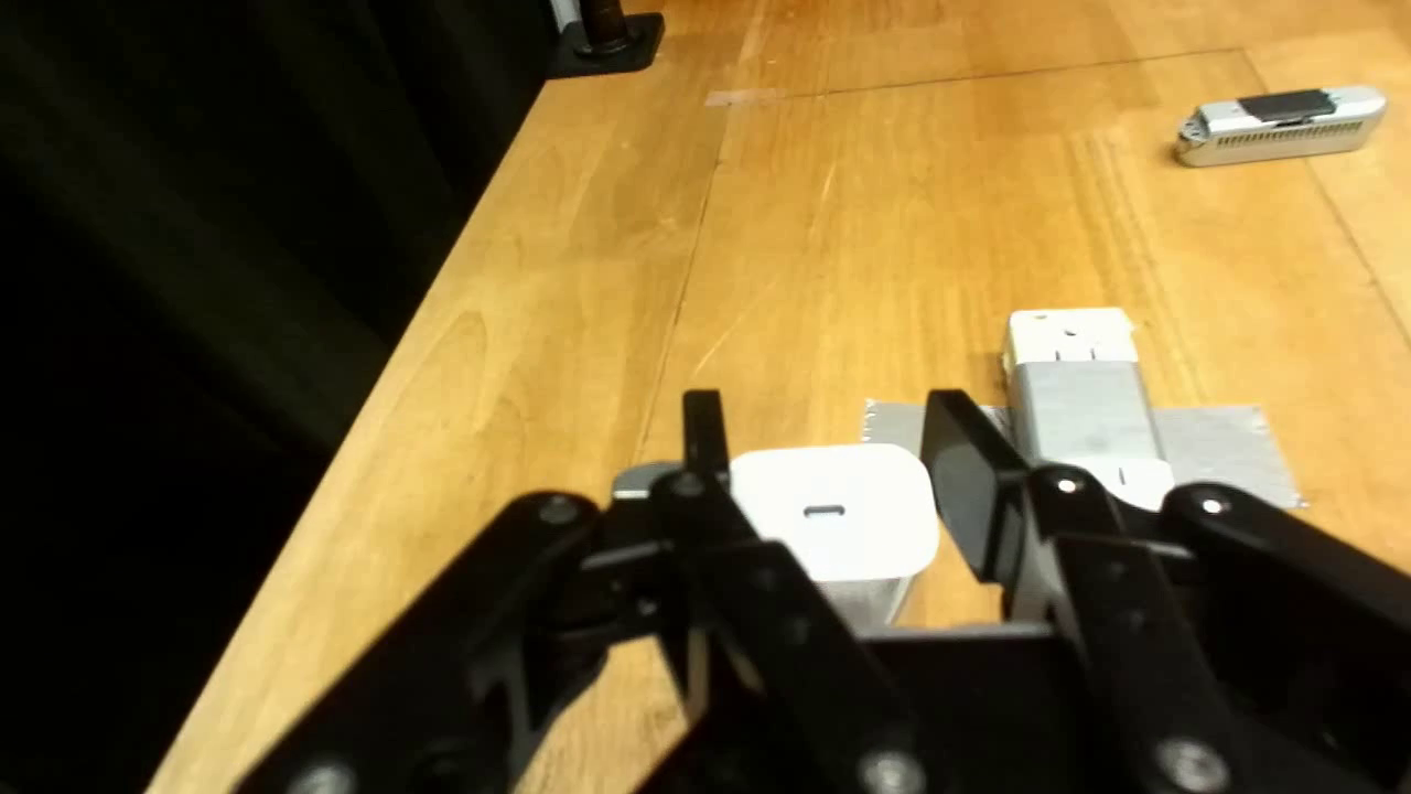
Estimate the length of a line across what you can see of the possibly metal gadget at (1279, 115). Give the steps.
Physical size: about 3.3 cm
Endpoints: (1277, 92), (1284, 158)
Size in the image = sqrt((1284 - 1277)^2 + (158 - 92)^2) = 66 px
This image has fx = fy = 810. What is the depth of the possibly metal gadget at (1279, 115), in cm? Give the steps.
Depth = focal length * physical size / size in the image = 810 * 3.3 / 66 = 40.5 cm
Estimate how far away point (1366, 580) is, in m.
0.101
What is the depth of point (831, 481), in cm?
17.0
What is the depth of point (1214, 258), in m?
0.380
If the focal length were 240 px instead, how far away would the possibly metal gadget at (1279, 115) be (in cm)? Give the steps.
Depth = focal length * physical size / size in the image = 240 * 3.3 / 66 = 12.0 cm
